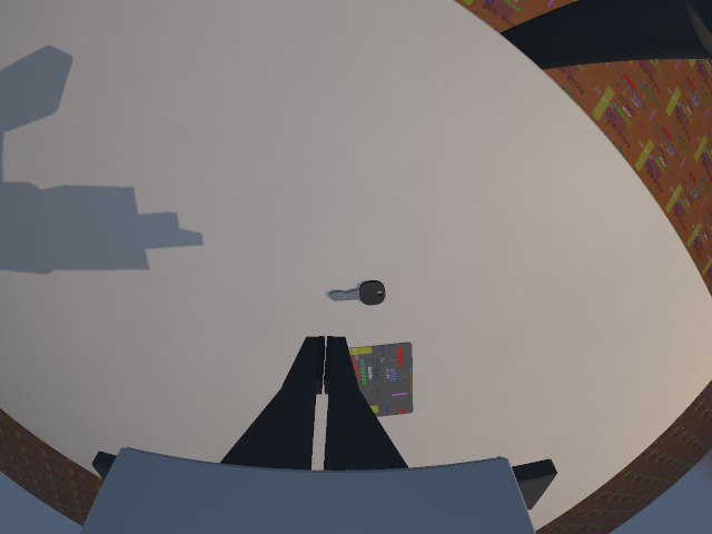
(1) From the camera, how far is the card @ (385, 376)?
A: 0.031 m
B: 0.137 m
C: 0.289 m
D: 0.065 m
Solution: C: 0.289 m
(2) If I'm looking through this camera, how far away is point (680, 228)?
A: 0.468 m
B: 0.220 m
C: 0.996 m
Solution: C: 0.996 m
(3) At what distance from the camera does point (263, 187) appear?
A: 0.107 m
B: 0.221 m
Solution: B: 0.221 m
